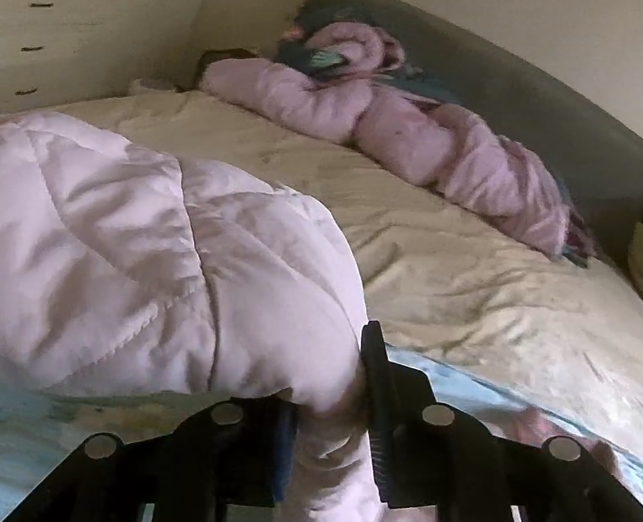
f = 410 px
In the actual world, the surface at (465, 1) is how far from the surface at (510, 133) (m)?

0.76

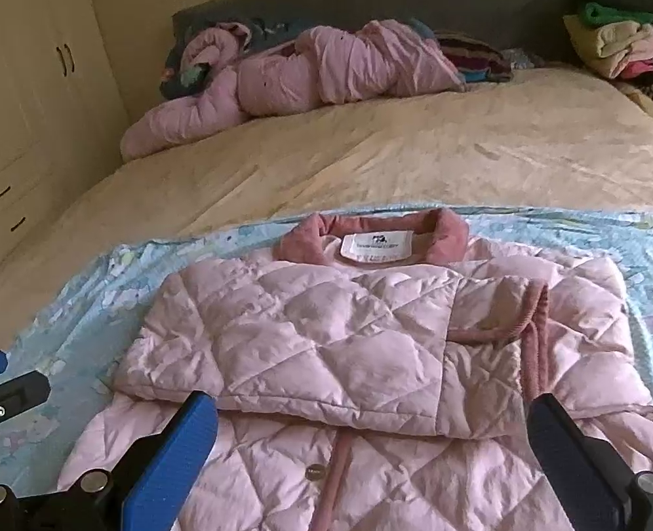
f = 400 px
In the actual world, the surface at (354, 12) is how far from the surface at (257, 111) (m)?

0.79

